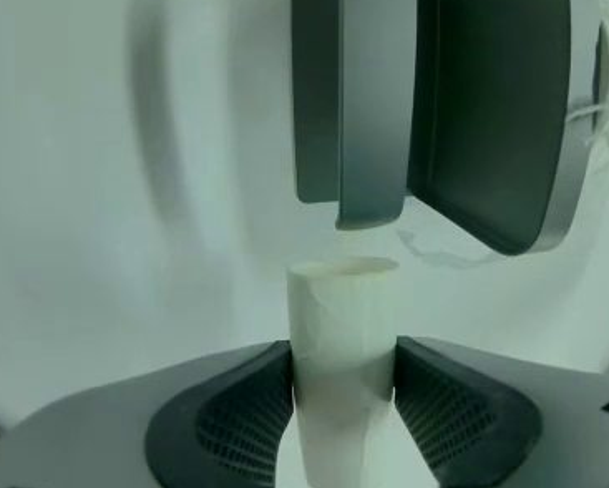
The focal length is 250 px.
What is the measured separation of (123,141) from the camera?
0.384ft

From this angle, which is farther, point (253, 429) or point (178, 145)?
point (178, 145)

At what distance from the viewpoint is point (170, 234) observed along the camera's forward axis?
0.14m

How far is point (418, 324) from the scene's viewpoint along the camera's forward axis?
0.693 ft

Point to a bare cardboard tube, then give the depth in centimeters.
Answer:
(342, 311), 7.5 centimeters

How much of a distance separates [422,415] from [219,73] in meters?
0.17

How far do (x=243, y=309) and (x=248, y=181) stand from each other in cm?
9.2

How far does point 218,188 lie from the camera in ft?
0.45

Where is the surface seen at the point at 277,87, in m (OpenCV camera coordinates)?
(-0.015, -0.079, 0.114)

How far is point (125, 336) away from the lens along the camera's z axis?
0.586 feet

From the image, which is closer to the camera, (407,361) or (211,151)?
(407,361)

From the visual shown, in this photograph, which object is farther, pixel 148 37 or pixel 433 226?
pixel 433 226

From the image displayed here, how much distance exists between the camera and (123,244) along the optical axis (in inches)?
5.68

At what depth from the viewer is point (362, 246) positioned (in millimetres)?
165

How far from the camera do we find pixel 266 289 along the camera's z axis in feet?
0.56

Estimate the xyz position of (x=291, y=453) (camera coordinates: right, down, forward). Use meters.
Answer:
(-0.024, 0.279, 0.284)

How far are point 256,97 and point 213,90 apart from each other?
22 mm

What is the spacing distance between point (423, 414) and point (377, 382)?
19 mm
